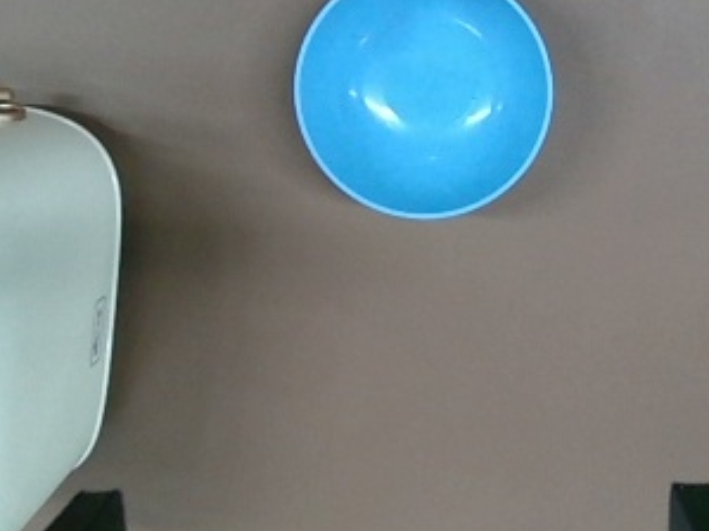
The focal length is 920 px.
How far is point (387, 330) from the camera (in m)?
0.563
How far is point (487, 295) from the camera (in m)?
0.558
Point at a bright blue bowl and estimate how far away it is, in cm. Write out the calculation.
Location: (423, 74)
Edge pixels: (295, 90), (551, 90)
Span in pixels = 551 − 295 = 256 px
True span ≈ 13.4 cm
Depth = focal length × true span / span in pixels = 920 × 13.4 / 256 = 48.2 cm
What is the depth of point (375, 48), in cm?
50.8
